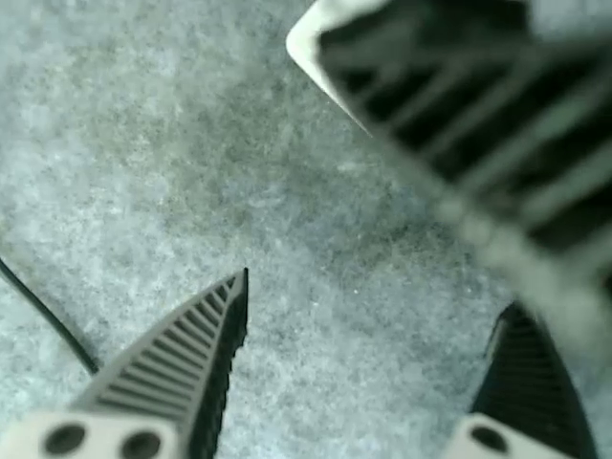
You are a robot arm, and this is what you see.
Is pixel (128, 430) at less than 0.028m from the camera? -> No.
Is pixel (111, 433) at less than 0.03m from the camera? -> No.
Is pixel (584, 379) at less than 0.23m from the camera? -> Yes.
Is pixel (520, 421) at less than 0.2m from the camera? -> Yes.
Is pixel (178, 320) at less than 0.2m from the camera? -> Yes.
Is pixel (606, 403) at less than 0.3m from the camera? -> Yes.
